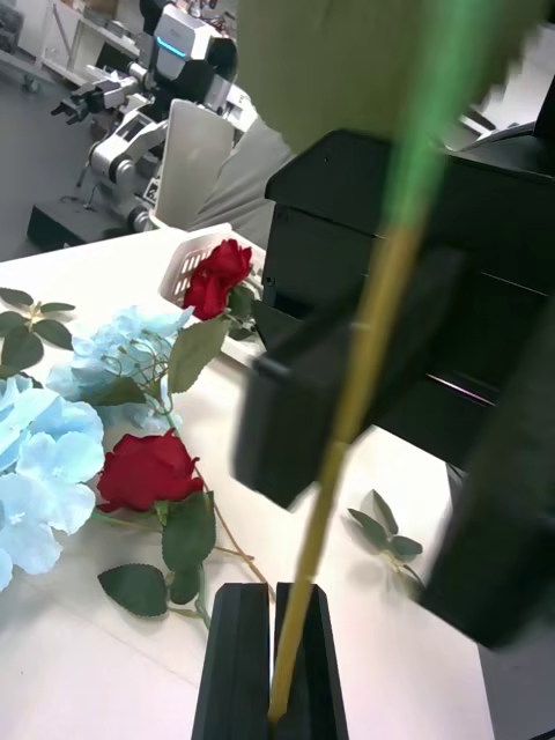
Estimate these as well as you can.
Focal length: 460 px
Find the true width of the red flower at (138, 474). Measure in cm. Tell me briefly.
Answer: The width of the red flower at (138, 474) is 7.6 cm.
